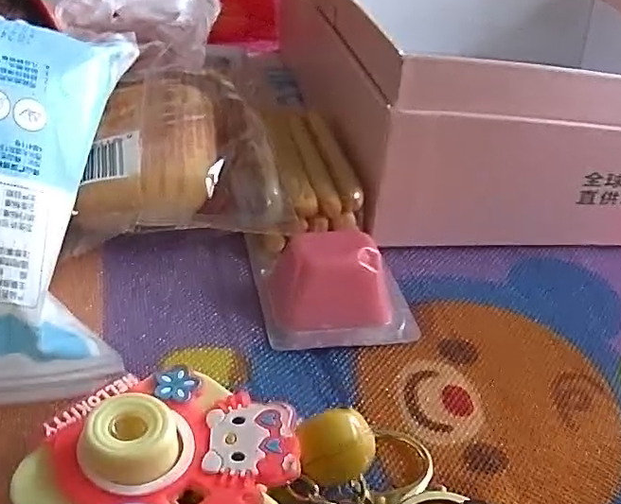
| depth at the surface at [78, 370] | 0.175 metres. |
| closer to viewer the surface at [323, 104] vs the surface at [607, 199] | The surface at [607, 199]. |
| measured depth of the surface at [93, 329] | 0.198 metres. |
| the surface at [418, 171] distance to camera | 0.223 metres. |
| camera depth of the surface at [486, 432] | 0.180 metres. |
